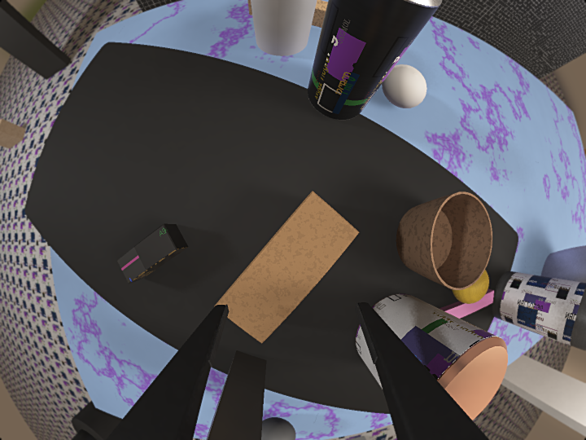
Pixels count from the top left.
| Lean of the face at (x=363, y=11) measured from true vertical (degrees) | 0 |
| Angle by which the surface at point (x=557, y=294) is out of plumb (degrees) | 0 |
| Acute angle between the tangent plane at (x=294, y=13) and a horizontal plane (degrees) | 89 |
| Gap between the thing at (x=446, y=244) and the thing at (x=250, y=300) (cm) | 4.6 |
